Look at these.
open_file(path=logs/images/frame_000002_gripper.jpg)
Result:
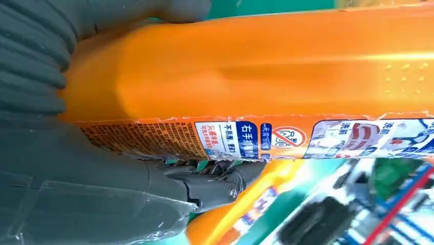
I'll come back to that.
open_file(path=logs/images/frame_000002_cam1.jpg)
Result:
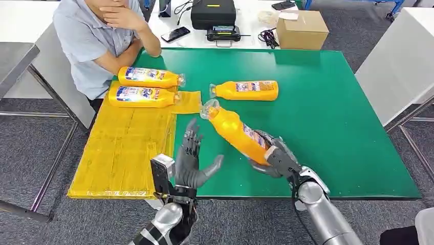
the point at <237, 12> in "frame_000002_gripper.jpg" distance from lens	10.6 in
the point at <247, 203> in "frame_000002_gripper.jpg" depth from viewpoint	15.8 in
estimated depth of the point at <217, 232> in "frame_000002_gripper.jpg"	15.3 in
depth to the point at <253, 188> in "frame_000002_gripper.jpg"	16.0 in
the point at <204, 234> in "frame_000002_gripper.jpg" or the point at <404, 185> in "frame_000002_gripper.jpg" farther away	the point at <404, 185> in "frame_000002_gripper.jpg"
